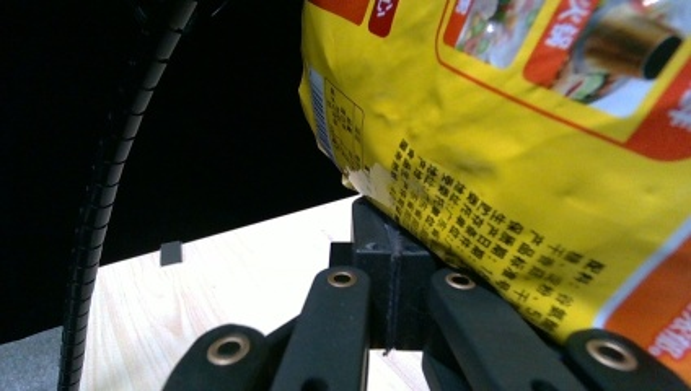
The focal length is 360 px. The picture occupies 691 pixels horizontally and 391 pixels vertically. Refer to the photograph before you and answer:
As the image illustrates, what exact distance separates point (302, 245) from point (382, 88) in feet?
1.160

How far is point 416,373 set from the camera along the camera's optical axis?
0.253 meters

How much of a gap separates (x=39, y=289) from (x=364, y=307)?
1.061m

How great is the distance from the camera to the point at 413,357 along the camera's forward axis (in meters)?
0.267

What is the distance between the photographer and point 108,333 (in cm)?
28.9

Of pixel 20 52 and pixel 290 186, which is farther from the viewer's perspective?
pixel 290 186

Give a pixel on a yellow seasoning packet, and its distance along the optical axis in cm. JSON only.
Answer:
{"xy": [522, 153], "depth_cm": 5.5}

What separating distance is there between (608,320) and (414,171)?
0.041 m

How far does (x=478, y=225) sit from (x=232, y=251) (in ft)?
1.219

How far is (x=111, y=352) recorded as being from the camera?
271 millimetres

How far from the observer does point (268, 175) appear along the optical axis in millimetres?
838

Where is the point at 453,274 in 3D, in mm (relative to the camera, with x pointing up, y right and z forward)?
(-16, 22, 73)

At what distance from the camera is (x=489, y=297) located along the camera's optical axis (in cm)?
6.5

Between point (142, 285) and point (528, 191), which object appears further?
point (142, 285)

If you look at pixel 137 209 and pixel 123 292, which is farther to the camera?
pixel 137 209

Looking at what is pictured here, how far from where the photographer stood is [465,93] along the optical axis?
5.9 centimetres

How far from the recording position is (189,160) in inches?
29.46

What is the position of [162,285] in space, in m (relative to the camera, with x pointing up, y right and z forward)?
(-0.088, -0.178, 0.344)
